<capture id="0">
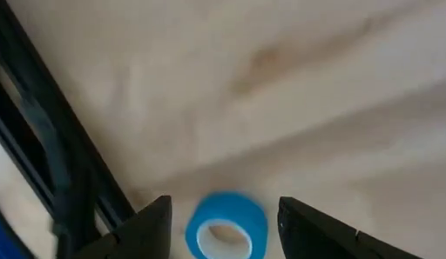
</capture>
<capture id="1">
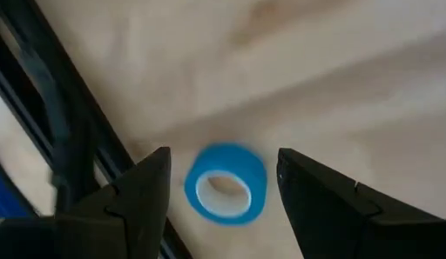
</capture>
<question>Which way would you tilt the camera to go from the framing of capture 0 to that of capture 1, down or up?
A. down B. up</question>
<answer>A</answer>
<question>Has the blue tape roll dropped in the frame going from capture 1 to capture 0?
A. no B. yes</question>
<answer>B</answer>
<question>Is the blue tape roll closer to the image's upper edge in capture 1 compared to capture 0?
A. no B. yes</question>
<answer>B</answer>
